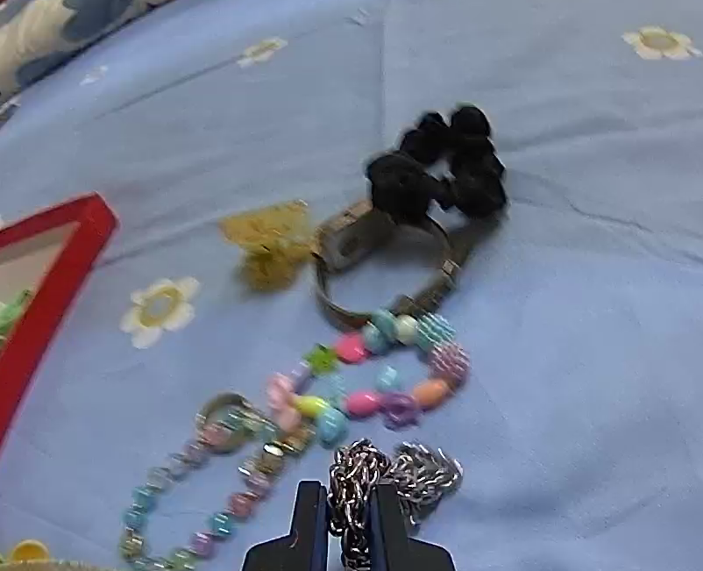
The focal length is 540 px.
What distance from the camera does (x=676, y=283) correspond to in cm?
17.0

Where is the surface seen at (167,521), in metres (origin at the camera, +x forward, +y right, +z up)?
(0.173, -0.067, -0.084)

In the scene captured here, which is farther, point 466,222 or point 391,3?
point 391,3

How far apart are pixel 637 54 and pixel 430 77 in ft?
0.43

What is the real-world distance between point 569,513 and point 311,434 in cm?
8.9

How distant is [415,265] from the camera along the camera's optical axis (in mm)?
222

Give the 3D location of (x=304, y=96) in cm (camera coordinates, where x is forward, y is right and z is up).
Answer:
(36.2, -3.2, 13.3)

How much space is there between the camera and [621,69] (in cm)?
27.2

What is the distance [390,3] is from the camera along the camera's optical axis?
43.7cm

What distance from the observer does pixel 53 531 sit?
186 mm

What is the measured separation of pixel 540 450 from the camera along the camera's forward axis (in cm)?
14.8

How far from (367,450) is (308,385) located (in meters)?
0.06

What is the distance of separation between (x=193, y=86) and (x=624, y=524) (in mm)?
477

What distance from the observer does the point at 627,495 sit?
0.13m

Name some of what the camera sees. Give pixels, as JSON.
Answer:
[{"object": "silver chain", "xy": [399, 472]}]

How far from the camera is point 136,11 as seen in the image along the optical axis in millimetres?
803

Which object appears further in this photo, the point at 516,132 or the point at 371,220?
the point at 516,132

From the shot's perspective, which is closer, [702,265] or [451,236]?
[702,265]
